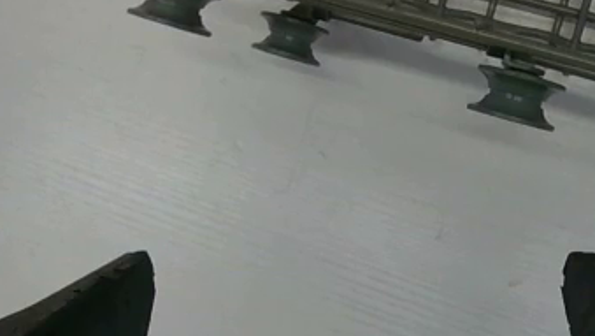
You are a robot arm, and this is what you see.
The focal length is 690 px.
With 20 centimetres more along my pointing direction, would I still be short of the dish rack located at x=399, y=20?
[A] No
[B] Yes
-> [A]
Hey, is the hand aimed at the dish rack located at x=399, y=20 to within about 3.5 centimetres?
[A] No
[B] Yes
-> [B]
